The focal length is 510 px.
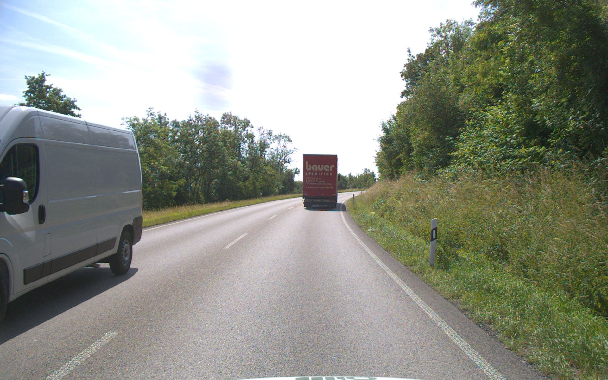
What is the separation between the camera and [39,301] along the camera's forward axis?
5.99 metres

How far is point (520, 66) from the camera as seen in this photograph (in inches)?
760

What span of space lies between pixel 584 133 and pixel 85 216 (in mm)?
11117

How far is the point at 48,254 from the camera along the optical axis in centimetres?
638

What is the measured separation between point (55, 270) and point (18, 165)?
198cm

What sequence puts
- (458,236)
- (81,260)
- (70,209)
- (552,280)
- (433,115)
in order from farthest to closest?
(433,115) → (458,236) → (552,280) → (81,260) → (70,209)

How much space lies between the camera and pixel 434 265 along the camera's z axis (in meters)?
10.5

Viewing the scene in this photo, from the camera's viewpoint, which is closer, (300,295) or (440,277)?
(300,295)

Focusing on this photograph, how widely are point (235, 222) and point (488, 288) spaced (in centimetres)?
1620

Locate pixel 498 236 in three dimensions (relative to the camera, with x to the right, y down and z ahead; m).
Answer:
(4.35, 1.08, 11.74)

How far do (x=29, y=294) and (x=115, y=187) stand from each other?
8.90 feet

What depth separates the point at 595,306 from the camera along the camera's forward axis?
6.79m

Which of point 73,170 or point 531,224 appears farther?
point 531,224

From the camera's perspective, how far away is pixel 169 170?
221 ft

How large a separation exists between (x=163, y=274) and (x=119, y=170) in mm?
1920

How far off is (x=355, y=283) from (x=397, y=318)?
2348 millimetres

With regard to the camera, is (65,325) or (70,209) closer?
(65,325)

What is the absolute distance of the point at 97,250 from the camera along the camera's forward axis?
7836mm

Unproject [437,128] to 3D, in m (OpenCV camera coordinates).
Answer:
(7.01, -3.06, 27.90)

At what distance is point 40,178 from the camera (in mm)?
7219

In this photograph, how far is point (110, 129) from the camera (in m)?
8.73

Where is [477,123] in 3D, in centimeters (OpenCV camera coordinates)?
(856, -310, 2604)

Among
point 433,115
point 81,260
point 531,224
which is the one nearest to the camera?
point 81,260
